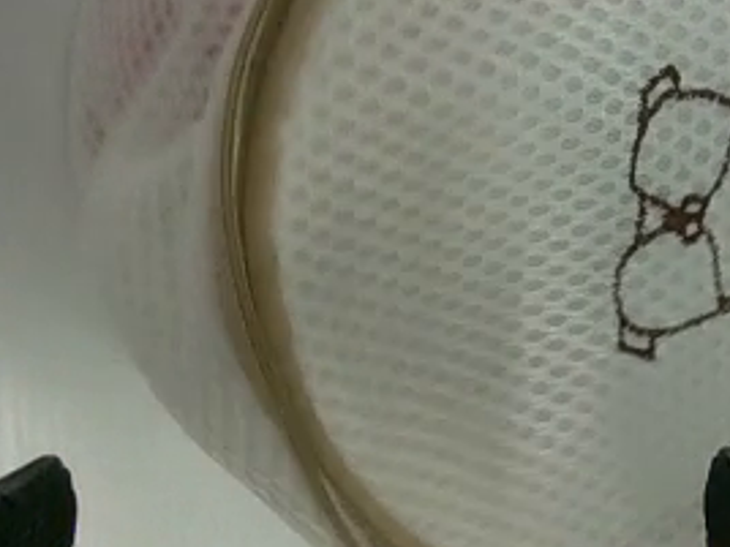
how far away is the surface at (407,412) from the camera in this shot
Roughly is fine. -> 17 centimeters
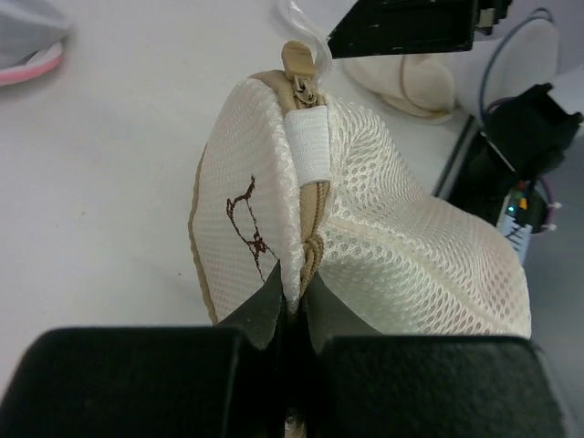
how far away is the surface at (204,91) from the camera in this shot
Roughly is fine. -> 52 centimeters
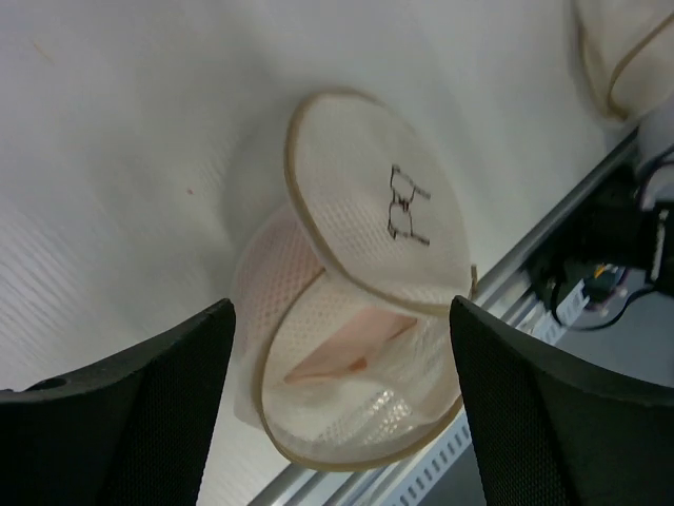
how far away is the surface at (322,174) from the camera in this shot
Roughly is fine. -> 23 centimeters
